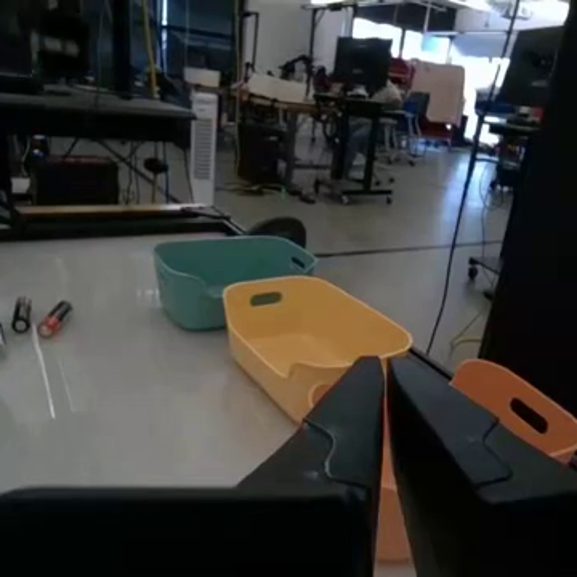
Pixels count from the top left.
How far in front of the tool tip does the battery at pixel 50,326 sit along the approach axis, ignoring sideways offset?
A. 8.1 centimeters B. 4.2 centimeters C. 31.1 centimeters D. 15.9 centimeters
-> C. 31.1 centimeters
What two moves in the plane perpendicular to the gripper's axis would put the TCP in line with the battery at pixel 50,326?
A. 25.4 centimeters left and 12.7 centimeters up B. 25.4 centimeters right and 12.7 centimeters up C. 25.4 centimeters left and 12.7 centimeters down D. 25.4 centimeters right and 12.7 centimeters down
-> C. 25.4 centimeters left and 12.7 centimeters down
